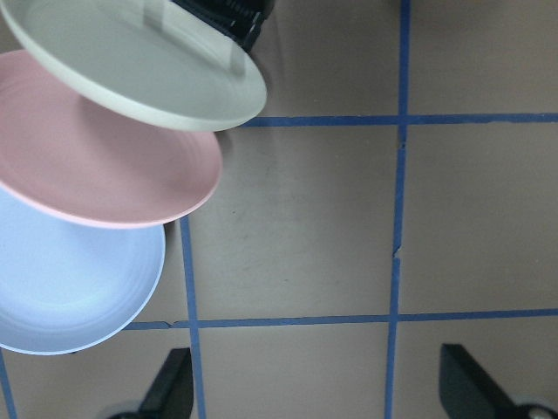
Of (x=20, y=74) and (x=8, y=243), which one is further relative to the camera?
(x=8, y=243)

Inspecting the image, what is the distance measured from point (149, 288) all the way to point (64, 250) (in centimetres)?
10.8

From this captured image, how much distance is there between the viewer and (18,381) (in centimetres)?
49.5

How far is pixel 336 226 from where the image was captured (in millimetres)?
465

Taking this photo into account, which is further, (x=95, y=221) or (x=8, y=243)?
(x=8, y=243)

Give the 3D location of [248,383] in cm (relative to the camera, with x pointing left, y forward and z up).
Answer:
(4.3, 51.2, -22.2)

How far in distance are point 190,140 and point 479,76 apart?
1.016ft

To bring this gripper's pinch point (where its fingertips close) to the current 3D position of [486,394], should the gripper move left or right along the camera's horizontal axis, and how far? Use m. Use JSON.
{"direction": "right", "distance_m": 0.045}

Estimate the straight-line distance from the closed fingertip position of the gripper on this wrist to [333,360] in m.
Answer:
0.378

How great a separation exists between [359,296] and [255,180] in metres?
0.190

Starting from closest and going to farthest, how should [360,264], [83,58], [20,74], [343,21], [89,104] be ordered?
[83,58], [20,74], [89,104], [343,21], [360,264]

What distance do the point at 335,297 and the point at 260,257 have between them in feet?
0.342

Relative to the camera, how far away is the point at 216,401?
20.32 inches

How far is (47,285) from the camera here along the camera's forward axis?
0.429 meters

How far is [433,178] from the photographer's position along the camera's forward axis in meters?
0.456

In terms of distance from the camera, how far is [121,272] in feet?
1.419

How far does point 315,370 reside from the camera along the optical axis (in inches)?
20.15

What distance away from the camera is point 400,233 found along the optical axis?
471mm

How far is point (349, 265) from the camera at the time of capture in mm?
478

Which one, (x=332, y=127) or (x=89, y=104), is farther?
(x=332, y=127)

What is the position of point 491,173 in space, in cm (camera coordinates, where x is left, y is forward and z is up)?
(-23.6, 45.7, 4.0)

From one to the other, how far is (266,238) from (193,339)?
157 millimetres

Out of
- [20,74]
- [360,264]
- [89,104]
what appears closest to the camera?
[20,74]

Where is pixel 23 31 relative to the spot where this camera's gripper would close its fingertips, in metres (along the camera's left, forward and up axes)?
(0.166, 0.077, 0.163)

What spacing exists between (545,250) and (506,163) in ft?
0.402

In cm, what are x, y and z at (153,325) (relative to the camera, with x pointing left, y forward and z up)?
(15.6, 48.5, -14.0)

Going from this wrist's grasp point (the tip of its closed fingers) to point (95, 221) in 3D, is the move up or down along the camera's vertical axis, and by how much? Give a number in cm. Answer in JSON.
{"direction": "up", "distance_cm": 4.9}
